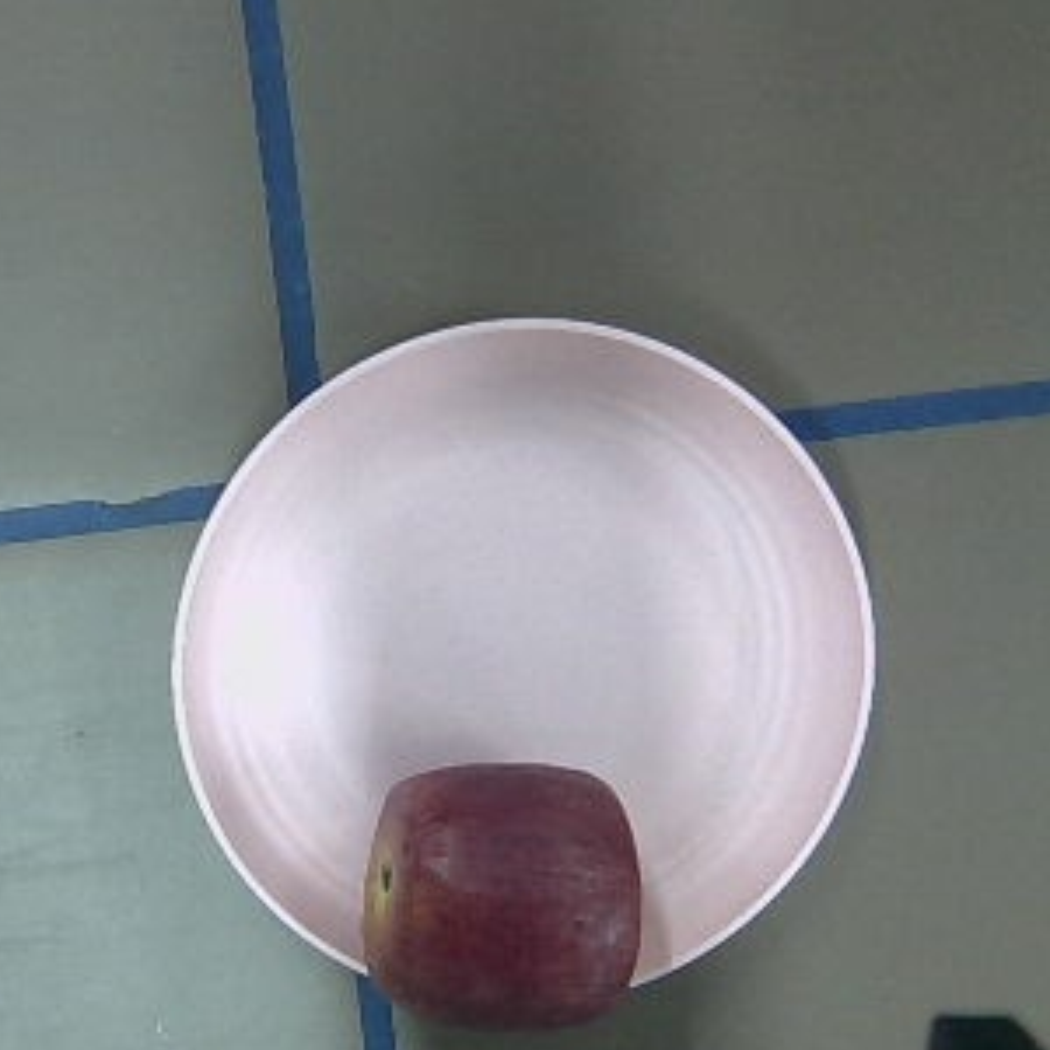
Give your best guess for how wide the apple is. Tell me briefly. -> 0.07 m, roughly.
What's the depth to the bowl? Answer in a sentence. -> That's 0.47 m.
Please determine how far apart the bowl at (x=533, y=537) and the apple at (x=502, y=869) are. Tell me briefly. -> Straight line: 0.11 m.
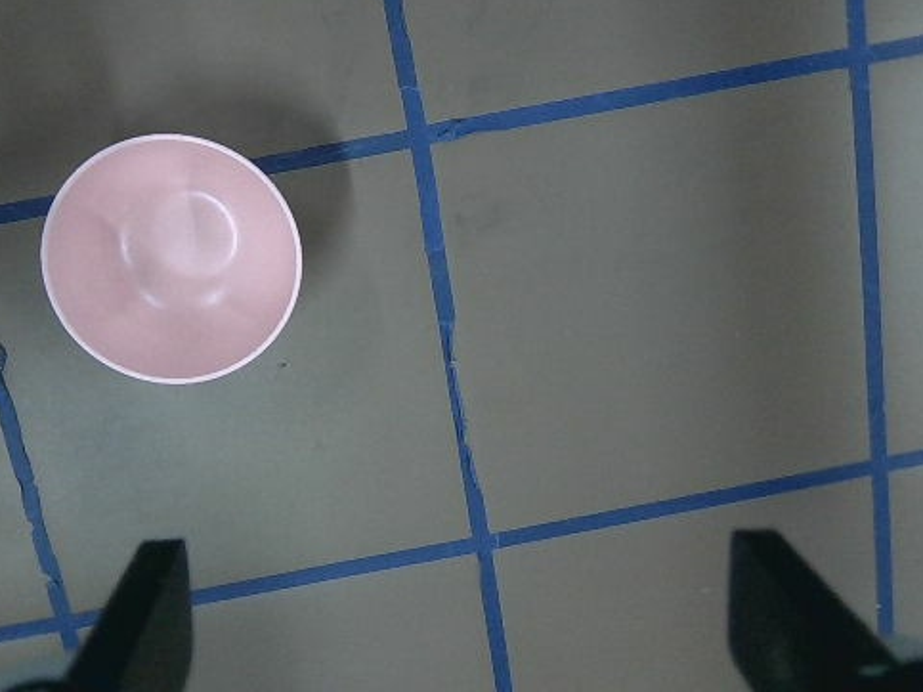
Give your best guess for how wide the bowl at (x=169, y=243) is. Tell me briefly. -> 0.12 m, roughly.
What's the depth to the bowl at (x=169, y=243)? Answer in a sentence. -> That's 0.46 m.
